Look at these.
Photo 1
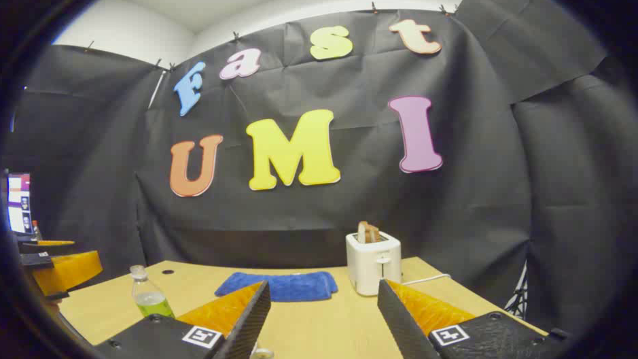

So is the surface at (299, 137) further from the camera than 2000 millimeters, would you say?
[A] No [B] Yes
A
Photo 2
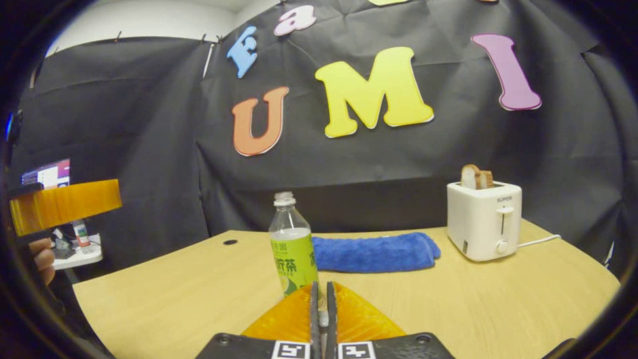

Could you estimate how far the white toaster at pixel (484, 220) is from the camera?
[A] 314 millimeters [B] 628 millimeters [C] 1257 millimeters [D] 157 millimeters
A
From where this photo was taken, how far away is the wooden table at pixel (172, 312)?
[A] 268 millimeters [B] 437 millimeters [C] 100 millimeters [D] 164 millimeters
A
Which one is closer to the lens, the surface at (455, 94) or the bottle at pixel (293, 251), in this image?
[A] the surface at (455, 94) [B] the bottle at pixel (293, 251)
B
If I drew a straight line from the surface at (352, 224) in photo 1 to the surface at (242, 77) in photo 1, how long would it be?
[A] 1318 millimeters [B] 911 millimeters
B
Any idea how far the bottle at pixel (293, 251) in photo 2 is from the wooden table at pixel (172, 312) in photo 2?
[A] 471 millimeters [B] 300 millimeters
B
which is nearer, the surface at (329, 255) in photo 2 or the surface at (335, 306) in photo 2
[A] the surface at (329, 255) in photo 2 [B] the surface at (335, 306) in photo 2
B
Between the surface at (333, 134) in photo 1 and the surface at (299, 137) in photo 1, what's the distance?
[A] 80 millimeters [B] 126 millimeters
B
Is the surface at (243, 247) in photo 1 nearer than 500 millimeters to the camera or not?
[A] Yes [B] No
B
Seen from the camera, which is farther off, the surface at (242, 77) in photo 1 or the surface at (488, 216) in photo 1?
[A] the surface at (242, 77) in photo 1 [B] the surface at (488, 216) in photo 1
A
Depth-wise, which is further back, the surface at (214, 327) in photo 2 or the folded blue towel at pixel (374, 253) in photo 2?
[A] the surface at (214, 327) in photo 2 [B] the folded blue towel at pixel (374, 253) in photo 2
B
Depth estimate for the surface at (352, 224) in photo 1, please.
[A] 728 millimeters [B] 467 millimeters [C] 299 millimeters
A
